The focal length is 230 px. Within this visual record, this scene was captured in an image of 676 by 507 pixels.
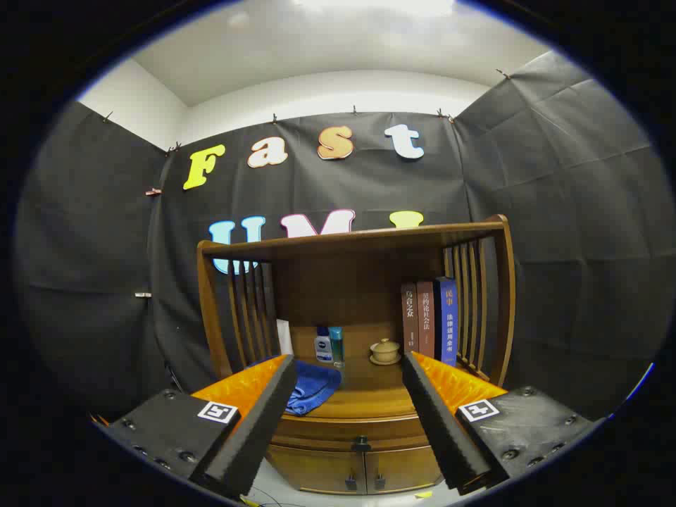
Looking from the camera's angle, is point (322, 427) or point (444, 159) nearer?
point (322, 427)

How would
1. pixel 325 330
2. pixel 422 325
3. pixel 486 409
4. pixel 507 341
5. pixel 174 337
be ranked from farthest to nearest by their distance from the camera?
pixel 174 337 > pixel 325 330 > pixel 422 325 > pixel 507 341 > pixel 486 409

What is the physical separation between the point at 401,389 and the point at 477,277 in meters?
0.337

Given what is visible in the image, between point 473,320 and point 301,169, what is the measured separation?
1098 millimetres

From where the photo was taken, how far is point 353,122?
1196 mm

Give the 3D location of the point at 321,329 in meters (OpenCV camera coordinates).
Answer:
(-0.049, 0.248, 0.627)

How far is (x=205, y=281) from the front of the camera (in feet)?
1.230

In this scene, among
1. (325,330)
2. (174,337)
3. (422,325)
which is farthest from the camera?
(174,337)

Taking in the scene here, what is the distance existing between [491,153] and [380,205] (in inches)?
27.72

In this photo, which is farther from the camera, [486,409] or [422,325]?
[422,325]

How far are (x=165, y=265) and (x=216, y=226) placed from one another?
425 mm

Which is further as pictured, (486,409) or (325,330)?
(325,330)

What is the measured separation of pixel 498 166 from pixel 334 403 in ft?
4.174

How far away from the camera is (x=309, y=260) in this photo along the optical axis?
702 mm

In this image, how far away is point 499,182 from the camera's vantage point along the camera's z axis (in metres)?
0.869

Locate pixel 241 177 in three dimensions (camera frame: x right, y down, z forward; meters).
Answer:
(-0.548, -0.491, 1.155)

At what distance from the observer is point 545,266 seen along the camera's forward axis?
1.992ft

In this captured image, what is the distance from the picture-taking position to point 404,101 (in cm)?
123.7

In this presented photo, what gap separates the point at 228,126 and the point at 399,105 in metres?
1.214

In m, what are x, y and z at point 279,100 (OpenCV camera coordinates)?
(-0.456, -1.315, 1.307)

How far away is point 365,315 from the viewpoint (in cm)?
65.8

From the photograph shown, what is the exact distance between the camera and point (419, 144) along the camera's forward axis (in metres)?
1.133

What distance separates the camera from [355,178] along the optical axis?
111.8cm
